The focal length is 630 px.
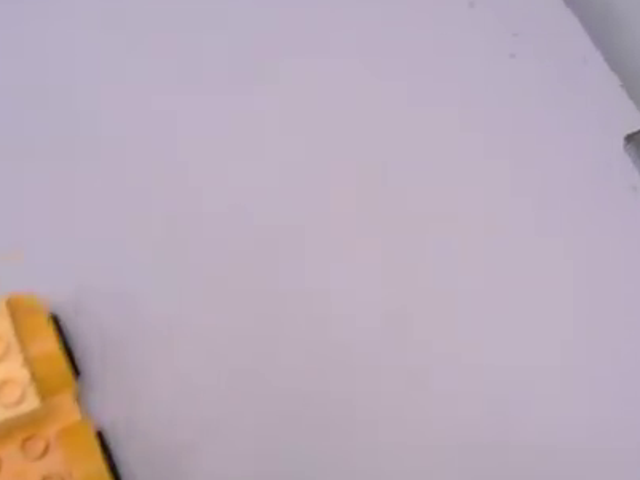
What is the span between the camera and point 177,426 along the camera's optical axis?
0.804 feet

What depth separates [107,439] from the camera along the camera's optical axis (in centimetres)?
23.6

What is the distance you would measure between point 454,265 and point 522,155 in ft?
0.292

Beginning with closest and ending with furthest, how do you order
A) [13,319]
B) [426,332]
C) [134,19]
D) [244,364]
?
[13,319] → [244,364] → [426,332] → [134,19]

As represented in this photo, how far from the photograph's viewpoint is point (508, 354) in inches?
11.77

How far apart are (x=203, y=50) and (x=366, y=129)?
0.301 feet

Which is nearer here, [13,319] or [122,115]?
[13,319]

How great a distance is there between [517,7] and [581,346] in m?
0.225

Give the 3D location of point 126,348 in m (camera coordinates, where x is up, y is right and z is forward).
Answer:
(-0.044, -0.078, 0.253)

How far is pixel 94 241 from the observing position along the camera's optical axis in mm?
269

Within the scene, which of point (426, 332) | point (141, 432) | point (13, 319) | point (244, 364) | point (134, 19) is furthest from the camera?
point (134, 19)

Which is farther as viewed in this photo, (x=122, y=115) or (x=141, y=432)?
(x=122, y=115)

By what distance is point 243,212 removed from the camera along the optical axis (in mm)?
293

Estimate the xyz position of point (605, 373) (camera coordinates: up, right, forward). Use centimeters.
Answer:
(-6.8, 14.5, 30.9)

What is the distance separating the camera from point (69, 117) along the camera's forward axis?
0.291 metres

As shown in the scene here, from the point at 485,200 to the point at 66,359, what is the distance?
0.222 metres

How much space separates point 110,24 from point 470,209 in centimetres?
20.3

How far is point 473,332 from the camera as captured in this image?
29.9 centimetres

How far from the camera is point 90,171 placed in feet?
0.926

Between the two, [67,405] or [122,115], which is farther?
[122,115]

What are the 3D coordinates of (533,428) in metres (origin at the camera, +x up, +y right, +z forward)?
(-0.089, 0.101, 0.286)

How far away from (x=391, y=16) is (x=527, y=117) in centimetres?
9.8

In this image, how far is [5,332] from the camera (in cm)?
20.7
